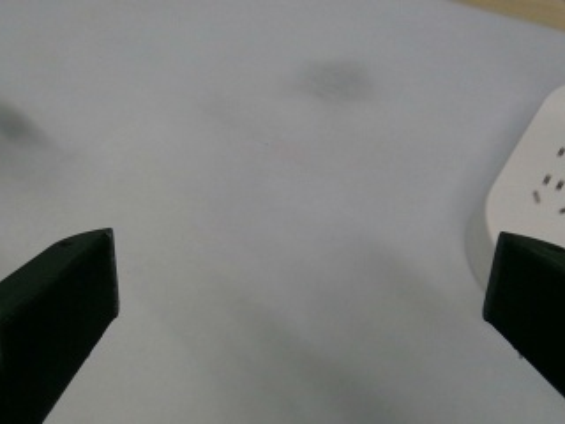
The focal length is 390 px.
Prompt: Need to know how much deeper the surface at (555, 53) is than the surface at (115, 398).
Response: 12.9 cm

Prompt: Find which of the surface at (343, 131) and the surface at (403, 37) lies farther from the camera.
Response: The surface at (403, 37)

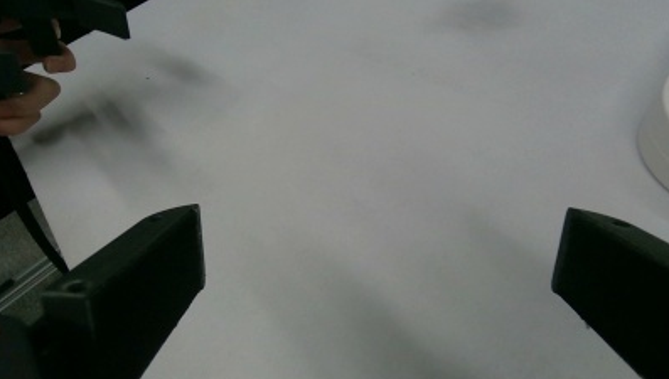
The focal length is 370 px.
Prompt: Find which of the surface at (90, 42) and the surface at (438, 241) lies farther from the camera.
Response: The surface at (90, 42)

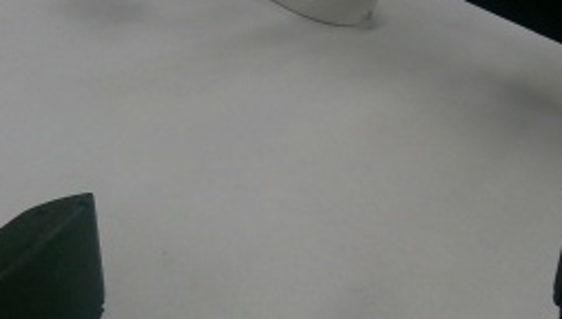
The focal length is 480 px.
Prompt: Find which of the surface at (186, 165) and the surface at (102, 69) lies farther from the camera.
Response: The surface at (102, 69)

